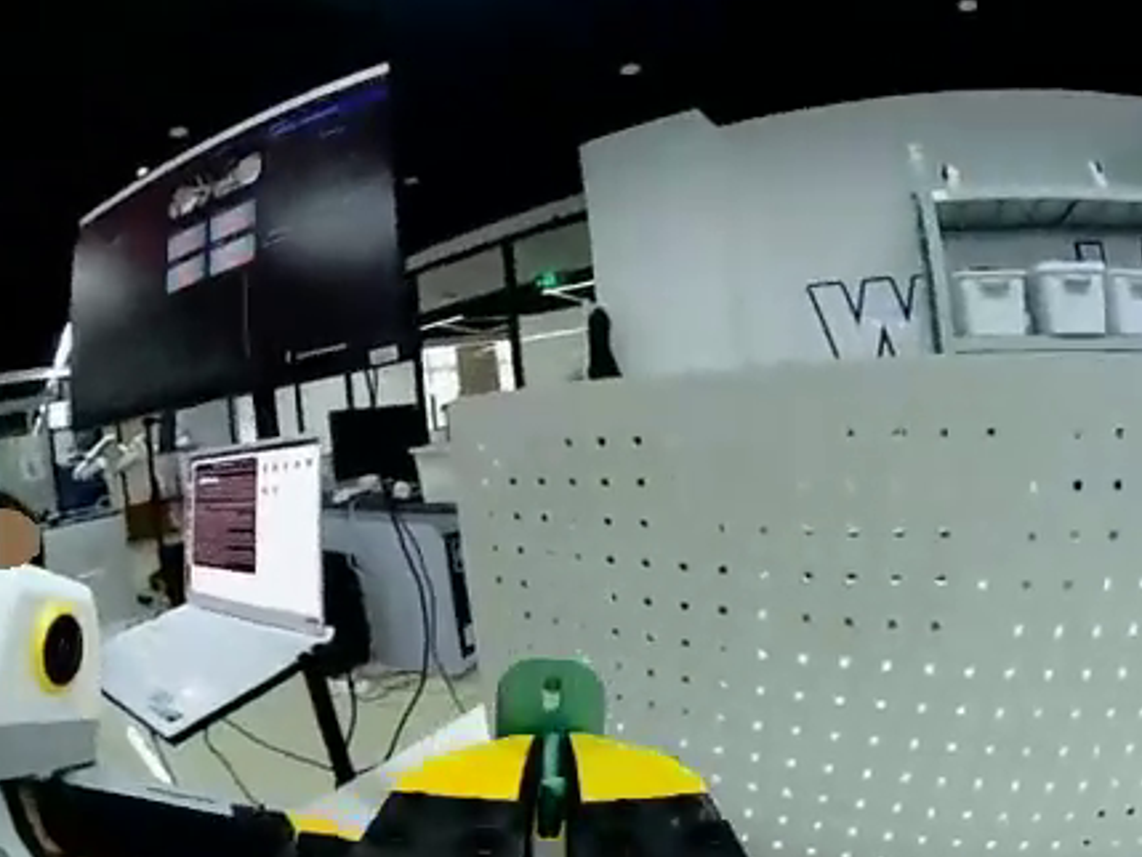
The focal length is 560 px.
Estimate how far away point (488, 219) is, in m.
3.811
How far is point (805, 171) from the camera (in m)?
2.260
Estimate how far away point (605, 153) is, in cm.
268.6
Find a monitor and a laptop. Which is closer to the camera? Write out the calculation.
Monitor: at (376, 443), depth ~ 275.4 cm
Laptop: at (208, 656), depth ~ 58.1 cm
Depths: 58.1 < 275.4
Closer: laptop
